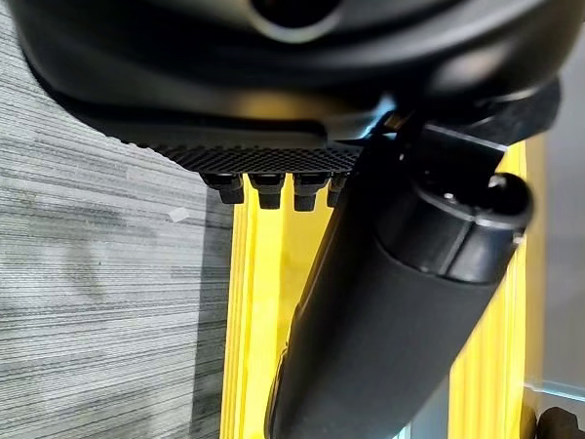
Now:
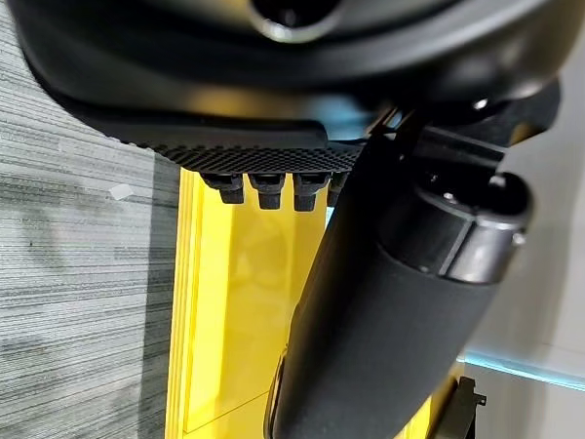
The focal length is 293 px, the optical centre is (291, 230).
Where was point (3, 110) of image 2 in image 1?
[80, 142]
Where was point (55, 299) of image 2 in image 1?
[118, 315]
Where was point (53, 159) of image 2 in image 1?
[121, 185]
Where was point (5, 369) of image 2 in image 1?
[71, 383]
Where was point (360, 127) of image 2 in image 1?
on the gripper
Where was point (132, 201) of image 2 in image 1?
[188, 223]
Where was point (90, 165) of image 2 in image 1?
[152, 190]
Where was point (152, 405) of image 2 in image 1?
[202, 427]
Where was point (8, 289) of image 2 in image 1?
[77, 305]
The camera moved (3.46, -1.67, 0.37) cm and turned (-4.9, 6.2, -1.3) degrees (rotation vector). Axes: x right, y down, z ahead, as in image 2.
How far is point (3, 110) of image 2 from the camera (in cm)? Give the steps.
Match in image 1: (80, 142)
Lens distortion: too large to triangulate
Estimated depth ≈ 45.8 cm
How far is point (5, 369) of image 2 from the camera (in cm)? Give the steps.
Match in image 1: (71, 383)
Lens distortion: too large to triangulate
Estimated depth ≈ 47.5 cm
